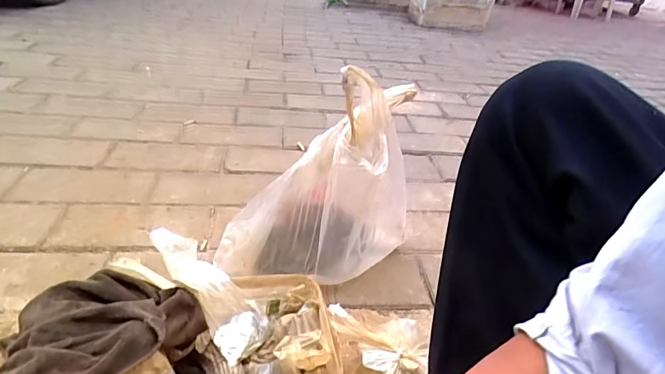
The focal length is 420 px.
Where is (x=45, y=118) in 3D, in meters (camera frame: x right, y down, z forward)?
(-0.861, -0.206, 1.273)

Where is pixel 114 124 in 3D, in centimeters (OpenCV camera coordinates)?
(-63.2, -18.1, 123.0)

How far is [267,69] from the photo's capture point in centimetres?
186.8

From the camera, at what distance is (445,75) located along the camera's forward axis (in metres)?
2.071

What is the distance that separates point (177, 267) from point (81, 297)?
11.8 cm

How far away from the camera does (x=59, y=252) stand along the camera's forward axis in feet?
2.570

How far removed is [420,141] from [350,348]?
0.821 metres

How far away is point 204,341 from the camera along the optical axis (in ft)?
1.888

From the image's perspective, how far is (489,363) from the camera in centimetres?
34.9

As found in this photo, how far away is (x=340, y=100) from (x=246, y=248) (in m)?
1.012

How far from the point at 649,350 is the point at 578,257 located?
3.66 inches

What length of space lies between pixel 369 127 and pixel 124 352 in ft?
1.497

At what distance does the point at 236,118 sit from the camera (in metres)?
1.371

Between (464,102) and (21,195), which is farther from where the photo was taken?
(464,102)

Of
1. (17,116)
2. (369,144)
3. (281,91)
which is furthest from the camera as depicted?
(281,91)

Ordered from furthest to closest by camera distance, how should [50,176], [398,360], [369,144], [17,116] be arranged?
[17,116]
[50,176]
[369,144]
[398,360]

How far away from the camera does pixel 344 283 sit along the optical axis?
773mm

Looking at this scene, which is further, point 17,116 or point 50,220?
point 17,116

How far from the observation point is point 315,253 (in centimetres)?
75.3

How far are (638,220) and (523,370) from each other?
0.459 ft

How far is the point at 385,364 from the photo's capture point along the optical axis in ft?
1.669

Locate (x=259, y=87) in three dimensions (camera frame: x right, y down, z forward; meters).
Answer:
(-0.289, -0.396, 1.690)

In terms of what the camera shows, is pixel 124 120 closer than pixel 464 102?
Yes
